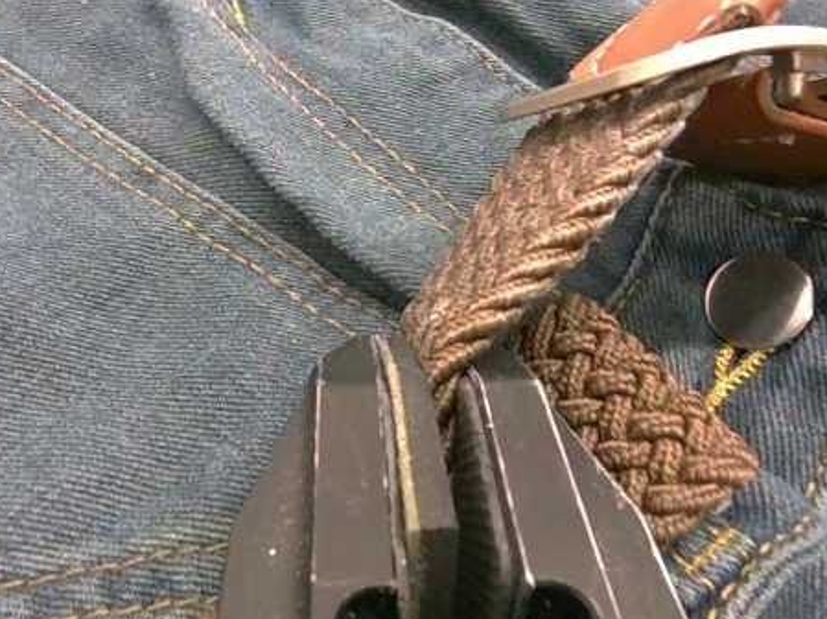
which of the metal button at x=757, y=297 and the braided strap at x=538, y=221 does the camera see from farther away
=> The metal button is more distant.
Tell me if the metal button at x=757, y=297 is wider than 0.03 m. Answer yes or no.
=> No
